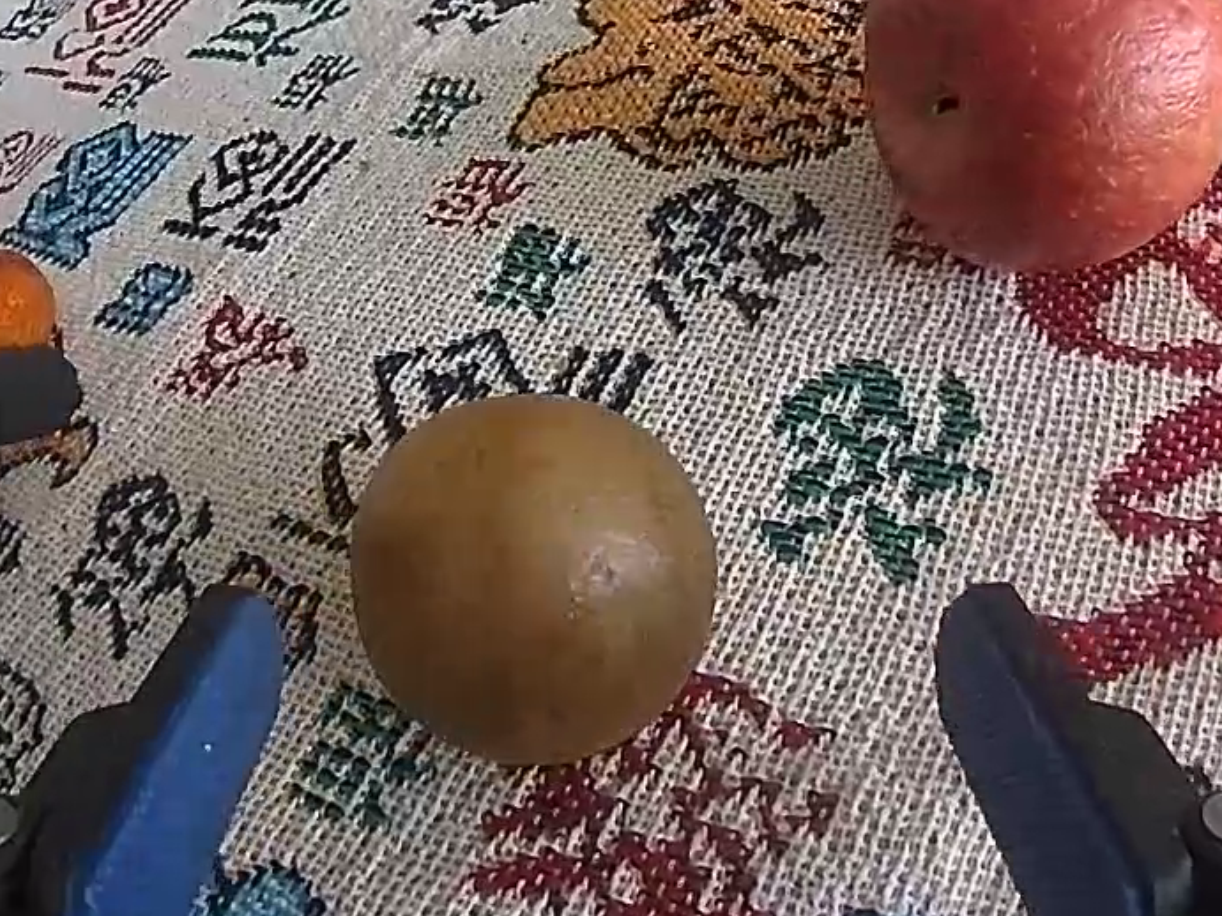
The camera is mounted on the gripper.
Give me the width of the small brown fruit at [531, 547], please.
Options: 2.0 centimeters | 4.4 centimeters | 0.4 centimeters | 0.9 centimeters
4.4 centimeters
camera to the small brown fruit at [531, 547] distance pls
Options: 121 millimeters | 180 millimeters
121 millimeters
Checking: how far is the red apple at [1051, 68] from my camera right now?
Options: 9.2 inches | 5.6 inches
5.6 inches
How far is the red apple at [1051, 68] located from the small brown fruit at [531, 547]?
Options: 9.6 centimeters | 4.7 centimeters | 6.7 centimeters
9.6 centimeters
